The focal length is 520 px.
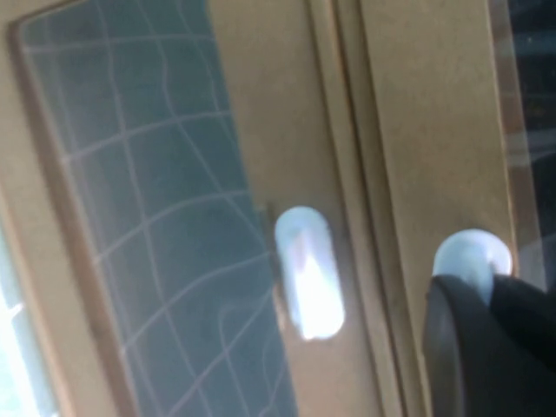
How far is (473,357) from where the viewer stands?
7.5cm

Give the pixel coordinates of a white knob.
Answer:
[473, 251]

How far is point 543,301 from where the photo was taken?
0.320 ft

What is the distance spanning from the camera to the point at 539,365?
7.2cm

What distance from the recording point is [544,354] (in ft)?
0.273
